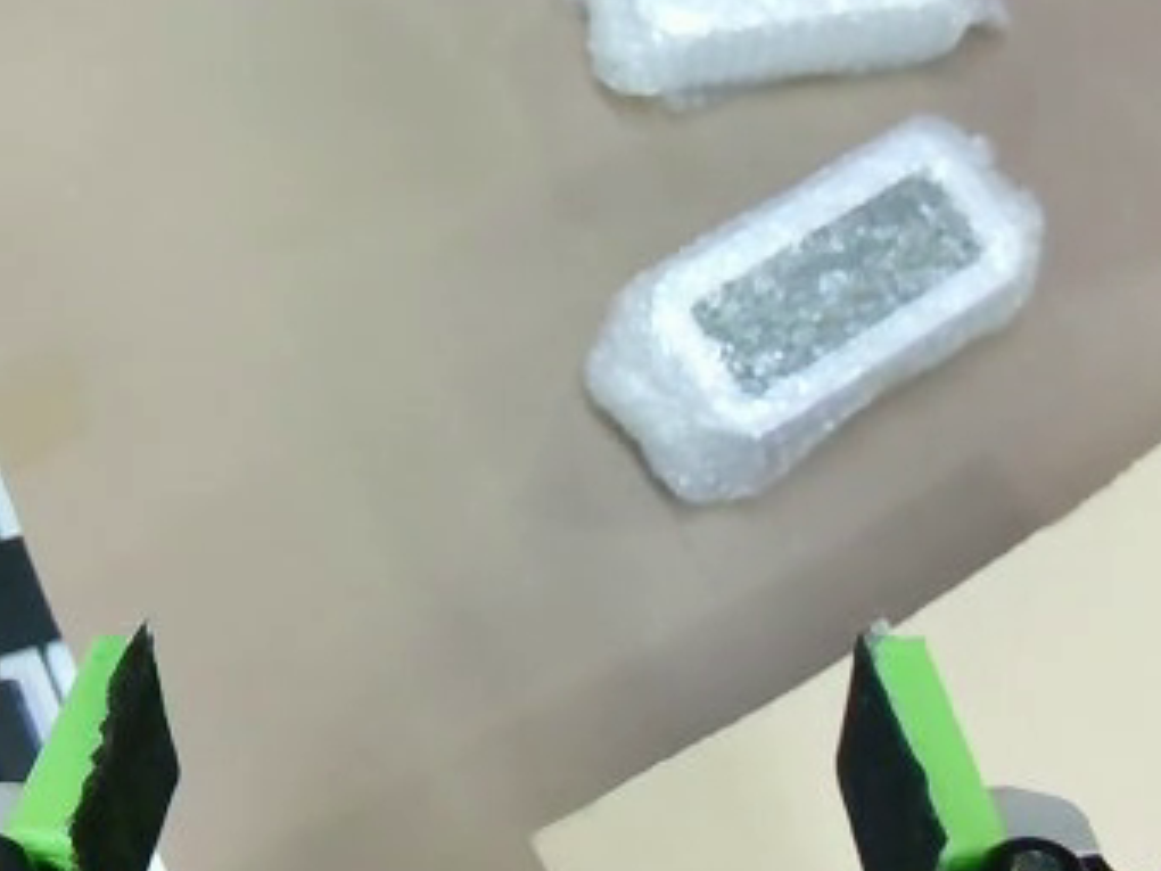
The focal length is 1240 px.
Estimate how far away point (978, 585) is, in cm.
31.5
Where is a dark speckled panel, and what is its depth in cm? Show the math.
Position in the image: (828, 298)
Edges: (810, 234), (866, 328)
Size in the image = √((866 - 810)² + (328 - 234)²) = 109 px
Actual size ≈ 3.9 cm
Distance from the camera = focal length × actual size / size in the image = 1240 × 3.9 / 109 = 44.4 cm
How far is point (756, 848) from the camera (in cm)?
30.3
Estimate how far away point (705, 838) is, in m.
0.304
